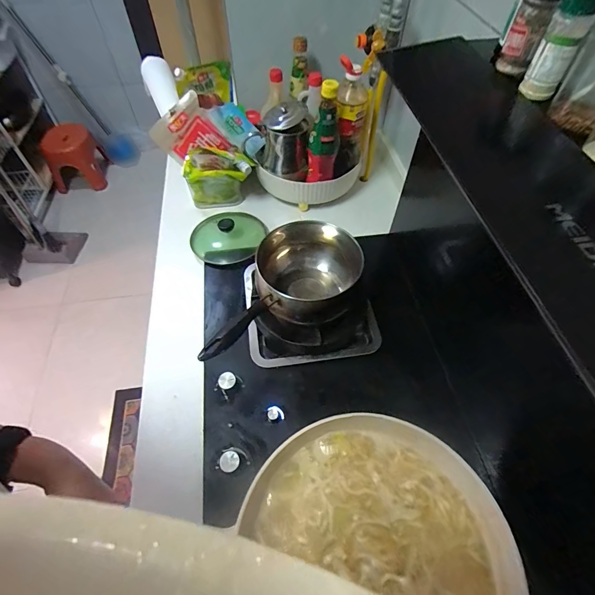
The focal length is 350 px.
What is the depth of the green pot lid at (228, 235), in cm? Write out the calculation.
Endpoints: (191, 234), (268, 233)
Physical size ≈ 18.2 cm
Size in pixels = √((268 − 191)² + (234 − 233)²) = 77 px
Depth = focal length × physical size / size in pixels = 350 × 18.2 / 77 = 82.7 cm
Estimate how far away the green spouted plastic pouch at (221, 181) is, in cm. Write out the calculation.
Endpoints: (182, 170), (252, 170)
Physical size ≈ 17.4 cm
Size in pixels = 252 − 182 = 70 px
Depth = focal length × physical size / size in pixels = 350 × 17.4 / 70 = 87.0 cm
